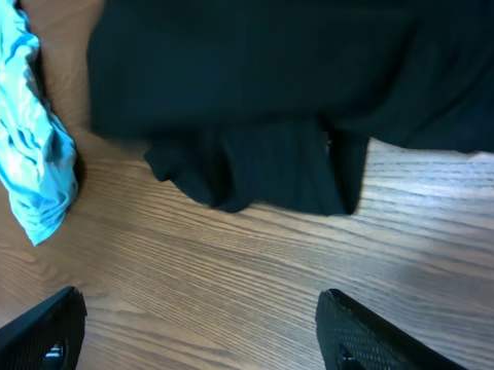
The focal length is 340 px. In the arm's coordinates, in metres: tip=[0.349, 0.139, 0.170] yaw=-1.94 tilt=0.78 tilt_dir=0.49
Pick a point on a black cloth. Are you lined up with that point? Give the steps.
Black cloth: pixel (410, 63)
Spot straight below the gripper: (351, 242)
Error right in the image ≈ 0.044 m
Error up in the image ≈ 0.104 m
Image right, in the arm's axes = (cos(yaw), sin(yaw)) = (cos(-1.94), sin(-1.94)) = (-0.361, -0.933)
Image up, in the arm's axes = (-sin(yaw), cos(yaw)) = (0.933, -0.361)
Move = error right × image right + error up × image up = 0.044 × (-0.361, -0.933) + 0.104 × (0.933, -0.361) = (0.081, -0.079) m
Goal = tip + move = (0.349, 0.139) + (0.081, -0.079) = (0.430, 0.060) m
Length of the move = √(0.081² + (-0.079)²) = 0.113 m
Lined up (within 0.02 m)? 0.113 ≥ 0.02, so no
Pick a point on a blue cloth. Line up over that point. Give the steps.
Blue cloth: pixel (39, 140)
Spot straight below the gripper: (351, 242)
Error right in the image ≈ -0.376 m
Error up in the image ≈ 0.109 m
Image right, in the arm's axes = (cos(yaw), sin(yaw)) = (cos(-1.94), sin(-1.94)) = (-0.361, -0.933)
Image up, in the arm's axes = (-sin(yaw), cos(yaw)) = (0.933, -0.361)
Move = error right × image right + error up × image up = -0.376 × (-0.361, -0.933) + 0.109 × (0.933, -0.361) = (0.237, 0.311) m
Goal = tip + move = (0.349, 0.139) + (0.237, 0.311) = (0.586, 0.450) m
Length of the move = √(0.237² + 0.311²) = 0.391 m
Lined up before moving (within 0.02 m)? 0.391 ≥ 0.02, so no
